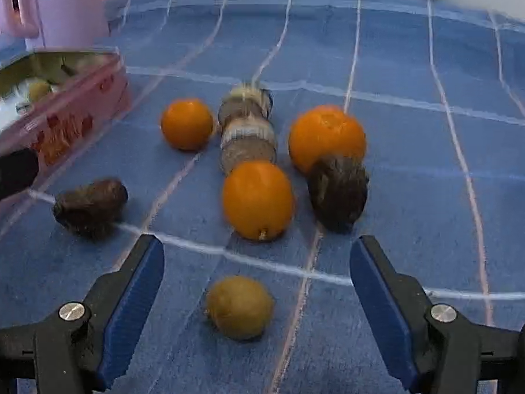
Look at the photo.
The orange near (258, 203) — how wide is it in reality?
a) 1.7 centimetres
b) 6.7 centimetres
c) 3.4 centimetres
c)
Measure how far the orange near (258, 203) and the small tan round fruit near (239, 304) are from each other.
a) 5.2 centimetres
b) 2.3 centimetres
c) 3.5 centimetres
a)
